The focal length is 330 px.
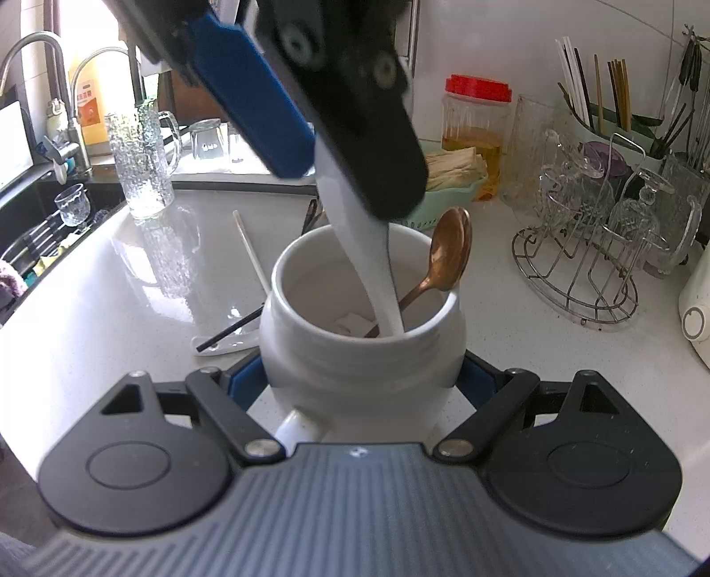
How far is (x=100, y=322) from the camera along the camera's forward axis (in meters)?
0.240

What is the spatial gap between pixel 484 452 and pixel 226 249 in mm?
328

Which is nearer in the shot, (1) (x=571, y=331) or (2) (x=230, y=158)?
(1) (x=571, y=331)

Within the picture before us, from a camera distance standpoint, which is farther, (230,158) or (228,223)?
(230,158)

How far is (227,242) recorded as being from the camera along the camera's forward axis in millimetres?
338

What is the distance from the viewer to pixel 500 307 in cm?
27.5

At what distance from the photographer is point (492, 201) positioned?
1.431 feet

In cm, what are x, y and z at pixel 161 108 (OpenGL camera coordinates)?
(-33.3, 27.7, -42.3)

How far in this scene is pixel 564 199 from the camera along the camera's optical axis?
0.286 m

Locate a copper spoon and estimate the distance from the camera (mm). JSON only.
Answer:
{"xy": [448, 253], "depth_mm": 102}

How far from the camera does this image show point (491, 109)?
0.358m

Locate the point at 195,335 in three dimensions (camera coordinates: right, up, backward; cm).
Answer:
(-13.5, -5.1, -23.9)

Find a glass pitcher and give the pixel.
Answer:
(142, 160)

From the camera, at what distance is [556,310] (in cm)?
27.1

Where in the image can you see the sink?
[45,213]

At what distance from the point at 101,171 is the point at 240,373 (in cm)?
79.8

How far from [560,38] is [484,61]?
134 millimetres

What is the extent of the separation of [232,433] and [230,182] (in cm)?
42.9

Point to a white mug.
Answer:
[362, 337]

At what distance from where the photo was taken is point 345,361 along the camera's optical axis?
8.4cm

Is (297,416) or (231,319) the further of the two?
(231,319)
